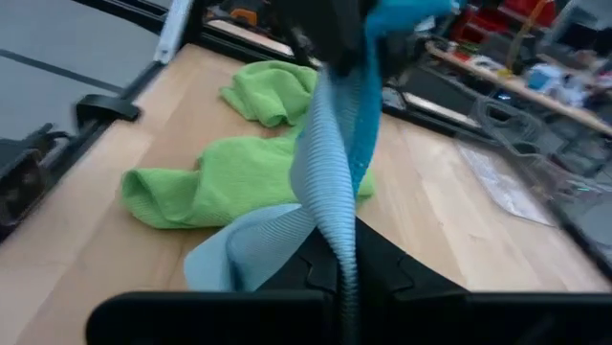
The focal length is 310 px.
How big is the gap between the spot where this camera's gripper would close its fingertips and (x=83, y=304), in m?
0.19

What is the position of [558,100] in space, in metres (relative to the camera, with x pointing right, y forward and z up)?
(2.114, 2.580, 0.621)

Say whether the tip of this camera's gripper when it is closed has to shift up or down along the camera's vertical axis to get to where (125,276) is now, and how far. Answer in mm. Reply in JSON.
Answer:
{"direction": "down", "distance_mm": 55}

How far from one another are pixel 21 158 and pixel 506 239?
0.56 metres

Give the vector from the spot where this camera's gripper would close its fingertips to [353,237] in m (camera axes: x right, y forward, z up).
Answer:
(0.002, -0.026, 0.002)

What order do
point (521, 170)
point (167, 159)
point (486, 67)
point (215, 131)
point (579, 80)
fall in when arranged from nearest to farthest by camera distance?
point (167, 159), point (215, 131), point (521, 170), point (486, 67), point (579, 80)

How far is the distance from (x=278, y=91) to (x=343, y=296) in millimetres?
417

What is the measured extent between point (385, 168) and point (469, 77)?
229.2cm

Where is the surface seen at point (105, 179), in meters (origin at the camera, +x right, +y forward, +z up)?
(-0.181, 0.275, -0.005)

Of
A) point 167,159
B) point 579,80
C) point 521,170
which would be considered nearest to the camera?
point 167,159

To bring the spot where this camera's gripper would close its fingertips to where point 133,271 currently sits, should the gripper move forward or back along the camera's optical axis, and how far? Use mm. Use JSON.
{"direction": "forward", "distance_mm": 117}

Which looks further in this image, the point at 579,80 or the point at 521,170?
the point at 579,80

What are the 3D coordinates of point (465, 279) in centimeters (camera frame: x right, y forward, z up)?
(18.2, 35.5, -12.1)

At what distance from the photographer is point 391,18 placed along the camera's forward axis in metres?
0.08

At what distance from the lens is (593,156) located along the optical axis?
3.35 meters

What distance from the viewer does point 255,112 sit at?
431 mm

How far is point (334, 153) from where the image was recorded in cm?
9.2

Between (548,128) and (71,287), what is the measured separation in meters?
3.59

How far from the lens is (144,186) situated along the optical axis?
0.840 feet

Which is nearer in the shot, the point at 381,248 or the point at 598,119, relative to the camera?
the point at 381,248

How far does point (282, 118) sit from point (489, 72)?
2.39 meters

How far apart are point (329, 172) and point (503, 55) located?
10.792 feet

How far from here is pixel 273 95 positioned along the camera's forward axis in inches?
17.76

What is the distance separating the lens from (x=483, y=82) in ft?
7.79

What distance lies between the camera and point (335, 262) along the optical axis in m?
0.07

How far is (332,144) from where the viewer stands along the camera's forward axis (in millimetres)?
93

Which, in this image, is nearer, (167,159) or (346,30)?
(346,30)
